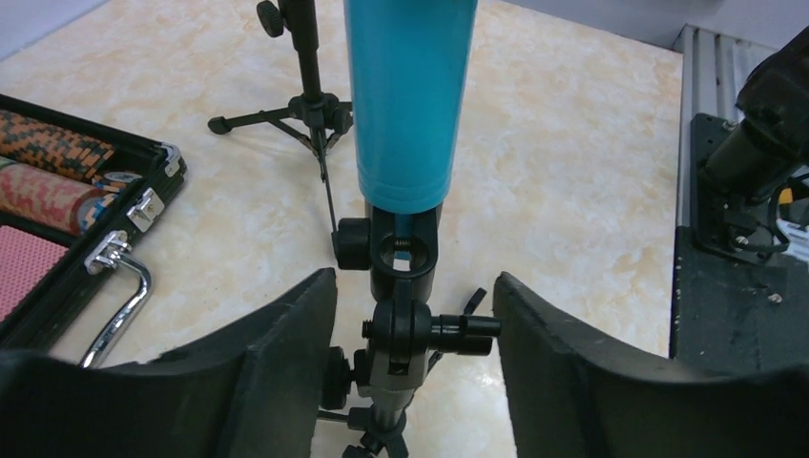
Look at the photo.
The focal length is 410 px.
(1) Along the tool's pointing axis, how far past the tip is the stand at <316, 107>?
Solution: 8 in
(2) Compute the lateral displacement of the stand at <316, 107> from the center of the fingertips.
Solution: left 3 in
